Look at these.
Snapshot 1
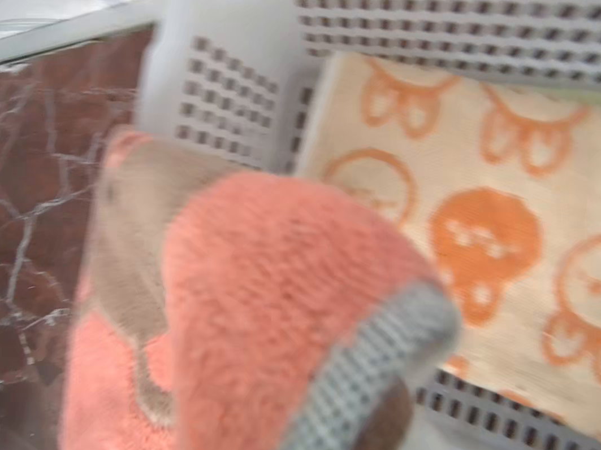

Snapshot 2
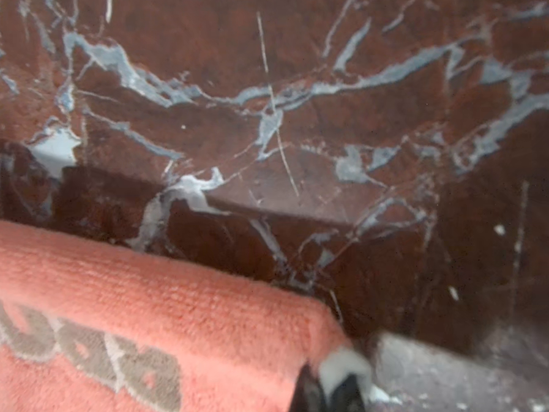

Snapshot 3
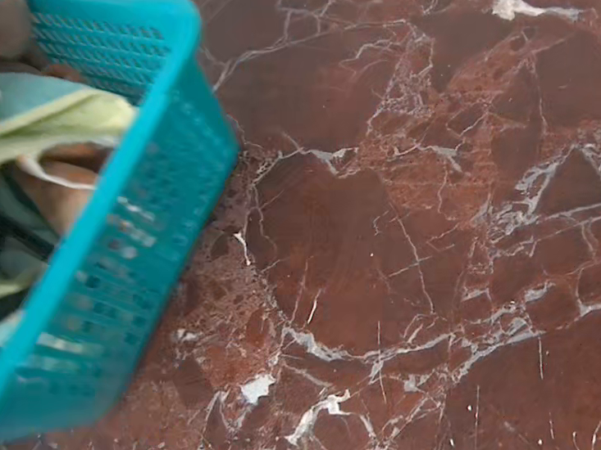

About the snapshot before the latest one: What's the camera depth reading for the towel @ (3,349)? The towel @ (3,349) is at a depth of 16.8 cm.
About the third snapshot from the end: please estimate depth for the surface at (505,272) The surface at (505,272) is at a depth of 20.3 cm.
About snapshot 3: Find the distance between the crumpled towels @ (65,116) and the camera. The crumpled towels @ (65,116) sits 37.7 cm from the camera.
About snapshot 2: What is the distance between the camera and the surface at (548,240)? The surface at (548,240) is at a depth of 8.6 cm.
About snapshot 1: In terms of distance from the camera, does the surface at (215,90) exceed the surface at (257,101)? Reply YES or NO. NO.
